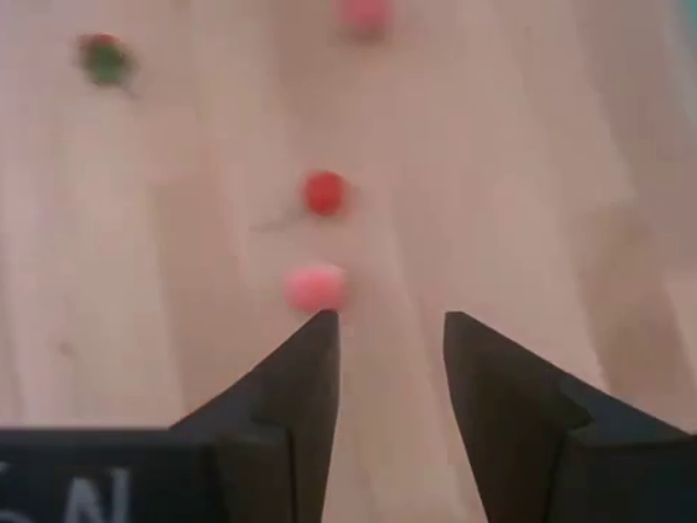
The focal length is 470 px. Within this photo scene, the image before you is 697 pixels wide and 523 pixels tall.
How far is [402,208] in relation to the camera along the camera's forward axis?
27.9cm

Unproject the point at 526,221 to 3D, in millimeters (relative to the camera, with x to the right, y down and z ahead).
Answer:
(104, -23, 273)

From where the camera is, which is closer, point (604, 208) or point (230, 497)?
point (230, 497)

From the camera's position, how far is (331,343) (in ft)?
0.288

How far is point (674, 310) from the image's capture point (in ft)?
0.854

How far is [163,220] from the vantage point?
286mm

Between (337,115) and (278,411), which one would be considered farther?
(337,115)

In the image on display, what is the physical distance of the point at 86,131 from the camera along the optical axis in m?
0.298

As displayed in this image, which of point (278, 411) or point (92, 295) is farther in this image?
point (92, 295)

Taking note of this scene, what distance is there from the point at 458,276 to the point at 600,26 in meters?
0.181

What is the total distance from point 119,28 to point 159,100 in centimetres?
5.9

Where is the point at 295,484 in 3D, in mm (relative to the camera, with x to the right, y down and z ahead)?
(-7, 29, 61)

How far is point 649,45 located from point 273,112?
0.771ft

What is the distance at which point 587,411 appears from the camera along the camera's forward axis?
6.1 centimetres

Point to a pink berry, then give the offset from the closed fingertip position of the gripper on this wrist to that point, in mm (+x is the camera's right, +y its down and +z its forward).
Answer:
[315, 285], offset (-30, -6, 145)

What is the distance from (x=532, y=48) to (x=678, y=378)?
21.1cm

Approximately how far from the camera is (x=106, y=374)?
27.5 cm

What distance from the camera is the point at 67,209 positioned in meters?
0.291
